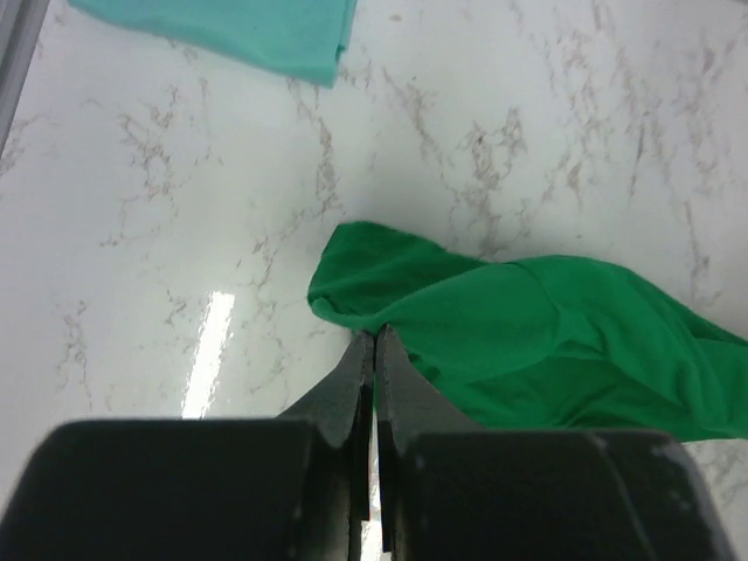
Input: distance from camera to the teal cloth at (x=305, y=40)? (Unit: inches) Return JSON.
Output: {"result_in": 15.9}
